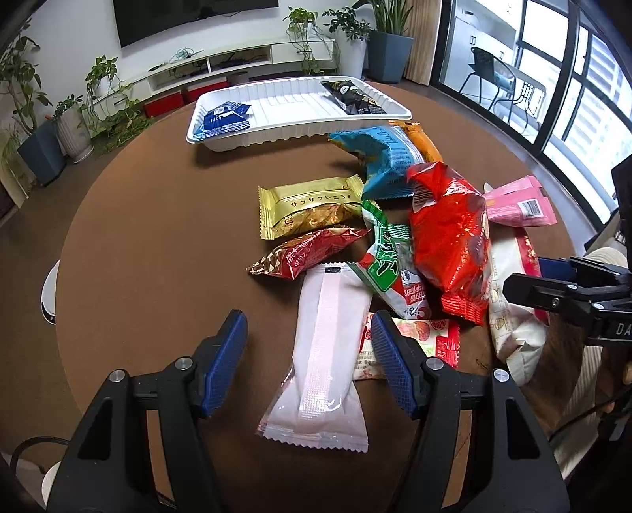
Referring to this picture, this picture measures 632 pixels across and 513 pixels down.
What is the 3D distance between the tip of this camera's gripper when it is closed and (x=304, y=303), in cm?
1.5

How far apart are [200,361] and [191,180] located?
22.3 centimetres

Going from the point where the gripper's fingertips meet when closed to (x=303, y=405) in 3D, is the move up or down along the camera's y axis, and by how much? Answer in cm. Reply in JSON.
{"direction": "down", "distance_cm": 4.2}

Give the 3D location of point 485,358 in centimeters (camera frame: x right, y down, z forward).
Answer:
(12.7, 7.5, 12.8)

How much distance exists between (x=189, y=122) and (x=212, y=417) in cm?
42.7

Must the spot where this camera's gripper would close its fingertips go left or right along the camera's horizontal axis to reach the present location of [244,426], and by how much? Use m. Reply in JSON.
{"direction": "left", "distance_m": 0.037}

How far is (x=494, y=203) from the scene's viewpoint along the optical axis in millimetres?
169

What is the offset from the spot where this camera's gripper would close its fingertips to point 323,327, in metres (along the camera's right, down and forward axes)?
(0.008, 0.007, 0.003)

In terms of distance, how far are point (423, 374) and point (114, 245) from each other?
0.27 m

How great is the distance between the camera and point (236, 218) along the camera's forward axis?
8.01 inches

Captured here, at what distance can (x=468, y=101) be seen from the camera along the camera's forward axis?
1.93 meters

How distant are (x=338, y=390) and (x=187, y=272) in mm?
138

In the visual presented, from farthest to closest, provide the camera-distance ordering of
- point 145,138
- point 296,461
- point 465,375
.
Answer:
1. point 145,138
2. point 296,461
3. point 465,375

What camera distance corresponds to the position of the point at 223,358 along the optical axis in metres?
0.08

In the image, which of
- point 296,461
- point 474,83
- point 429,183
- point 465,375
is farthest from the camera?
point 474,83

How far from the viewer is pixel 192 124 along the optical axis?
25.1cm

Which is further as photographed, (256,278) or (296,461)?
(256,278)

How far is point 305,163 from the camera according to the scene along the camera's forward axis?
0.25 meters

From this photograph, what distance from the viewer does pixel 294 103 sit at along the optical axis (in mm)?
354

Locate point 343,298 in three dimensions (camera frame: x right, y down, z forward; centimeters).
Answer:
(2.0, 2.7, 14.2)

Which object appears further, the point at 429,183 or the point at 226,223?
the point at 226,223

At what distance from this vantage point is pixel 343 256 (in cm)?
17.8

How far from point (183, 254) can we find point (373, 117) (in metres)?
0.26

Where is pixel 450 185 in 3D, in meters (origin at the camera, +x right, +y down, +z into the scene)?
(0.097, -0.047, 0.142)

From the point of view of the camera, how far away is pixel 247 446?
0.10 m

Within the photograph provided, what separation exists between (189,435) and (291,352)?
9.9cm
